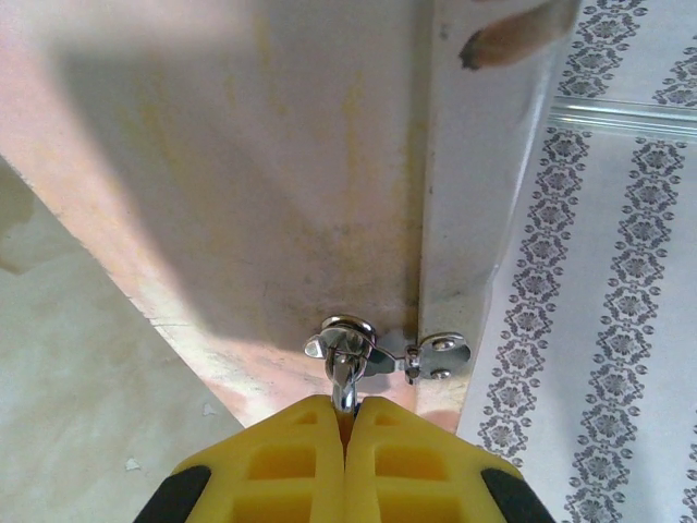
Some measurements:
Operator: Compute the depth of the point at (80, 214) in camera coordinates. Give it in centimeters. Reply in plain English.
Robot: The distance from the camera to the point at (80, 214) is 8.4 cm.
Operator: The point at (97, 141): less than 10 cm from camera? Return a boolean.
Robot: True
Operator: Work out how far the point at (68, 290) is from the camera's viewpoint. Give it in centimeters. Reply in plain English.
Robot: In this image, the depth of the point at (68, 290) is roughly 13.6 cm.
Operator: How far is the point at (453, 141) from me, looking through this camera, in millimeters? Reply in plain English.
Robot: The point at (453, 141) appears at a camera distance of 58 mm.
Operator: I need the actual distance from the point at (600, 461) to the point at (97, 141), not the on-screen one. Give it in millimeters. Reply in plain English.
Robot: Measured in 3D, the distance from the point at (600, 461) to the point at (97, 141) is 738 mm.
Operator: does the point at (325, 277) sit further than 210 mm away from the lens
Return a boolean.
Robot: False
